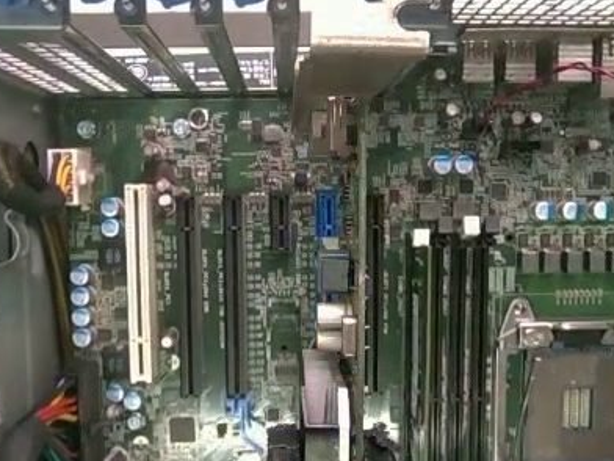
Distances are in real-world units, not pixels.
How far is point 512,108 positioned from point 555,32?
0.137 ft

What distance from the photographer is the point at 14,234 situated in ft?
0.778

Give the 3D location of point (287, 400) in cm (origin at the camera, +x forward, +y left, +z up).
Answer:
(28.0, 0.9, -7.8)

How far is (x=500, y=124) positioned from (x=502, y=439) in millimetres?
144

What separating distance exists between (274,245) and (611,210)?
6.04 inches

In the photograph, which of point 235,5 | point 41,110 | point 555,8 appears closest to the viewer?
point 235,5

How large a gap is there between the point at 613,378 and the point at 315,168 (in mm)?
168

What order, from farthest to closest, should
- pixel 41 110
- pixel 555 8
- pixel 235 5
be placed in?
pixel 41 110, pixel 555 8, pixel 235 5

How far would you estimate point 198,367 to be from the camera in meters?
0.275

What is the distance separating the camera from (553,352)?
0.280m

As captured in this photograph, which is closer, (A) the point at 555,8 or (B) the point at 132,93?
(A) the point at 555,8

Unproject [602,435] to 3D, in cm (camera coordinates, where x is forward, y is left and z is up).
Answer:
(28.3, -13.8, -9.5)

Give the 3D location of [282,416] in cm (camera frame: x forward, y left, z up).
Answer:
(27.9, 1.1, -8.5)

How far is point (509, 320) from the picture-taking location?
281mm

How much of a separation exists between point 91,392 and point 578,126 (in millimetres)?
246

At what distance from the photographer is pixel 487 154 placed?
277 millimetres

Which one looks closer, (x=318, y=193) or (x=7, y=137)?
(x=7, y=137)

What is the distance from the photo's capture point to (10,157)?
0.216 metres

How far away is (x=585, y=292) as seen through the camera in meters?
0.281

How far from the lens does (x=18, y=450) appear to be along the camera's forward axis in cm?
21.5

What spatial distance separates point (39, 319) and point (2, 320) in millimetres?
30

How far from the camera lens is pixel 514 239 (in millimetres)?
280

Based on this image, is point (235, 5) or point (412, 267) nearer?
point (235, 5)
